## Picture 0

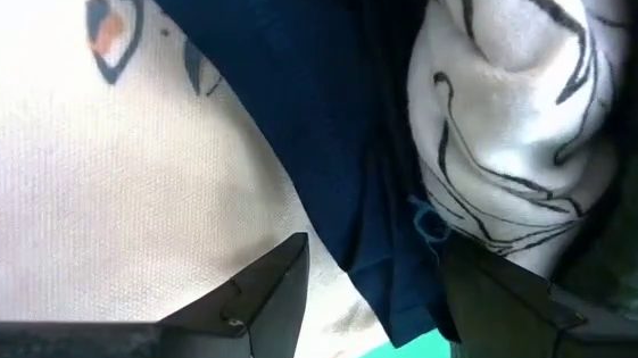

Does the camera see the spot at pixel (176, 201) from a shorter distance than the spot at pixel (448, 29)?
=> Nope
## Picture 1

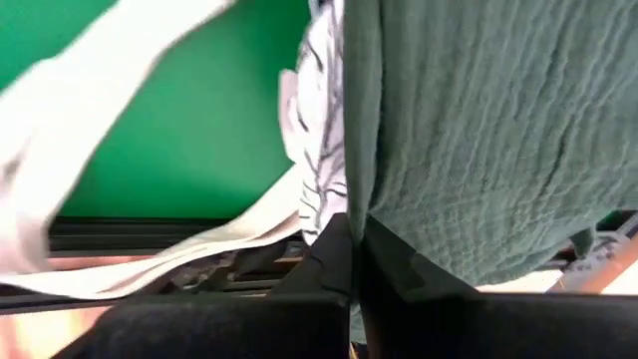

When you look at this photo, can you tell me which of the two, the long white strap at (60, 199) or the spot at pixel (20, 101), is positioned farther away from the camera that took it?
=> long white strap at (60, 199)
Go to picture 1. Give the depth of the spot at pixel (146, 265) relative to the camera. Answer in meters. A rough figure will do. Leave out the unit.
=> 0.19
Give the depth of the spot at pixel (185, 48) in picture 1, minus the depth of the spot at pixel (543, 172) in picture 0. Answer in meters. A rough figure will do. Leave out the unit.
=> 0.09
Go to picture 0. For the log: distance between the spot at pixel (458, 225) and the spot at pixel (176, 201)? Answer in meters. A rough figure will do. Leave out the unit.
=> 0.07
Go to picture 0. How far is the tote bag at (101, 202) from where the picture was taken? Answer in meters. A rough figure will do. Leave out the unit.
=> 0.09
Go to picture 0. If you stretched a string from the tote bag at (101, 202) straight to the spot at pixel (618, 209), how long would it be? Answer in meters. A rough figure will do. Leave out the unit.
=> 0.11
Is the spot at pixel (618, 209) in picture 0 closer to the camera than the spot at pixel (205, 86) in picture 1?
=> Yep
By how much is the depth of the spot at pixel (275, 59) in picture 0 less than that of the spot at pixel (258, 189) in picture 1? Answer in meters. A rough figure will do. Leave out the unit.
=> 0.15
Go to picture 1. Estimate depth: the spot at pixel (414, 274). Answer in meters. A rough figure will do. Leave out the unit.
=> 0.07
